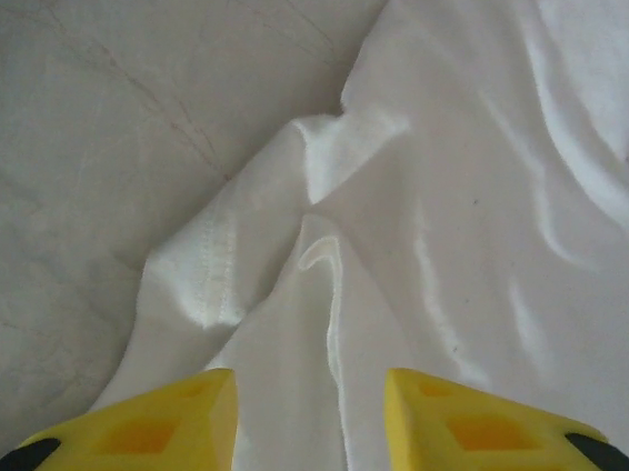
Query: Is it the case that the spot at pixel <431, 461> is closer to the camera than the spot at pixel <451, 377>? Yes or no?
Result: Yes
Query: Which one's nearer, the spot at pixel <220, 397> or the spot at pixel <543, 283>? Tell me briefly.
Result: The spot at pixel <220, 397> is in front.
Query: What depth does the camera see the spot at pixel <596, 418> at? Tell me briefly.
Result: Depth: 215 mm.
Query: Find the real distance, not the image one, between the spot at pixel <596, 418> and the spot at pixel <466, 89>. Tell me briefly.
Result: 172 mm or so.
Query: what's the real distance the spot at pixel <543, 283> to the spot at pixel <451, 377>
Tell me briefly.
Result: I get 60 mm.
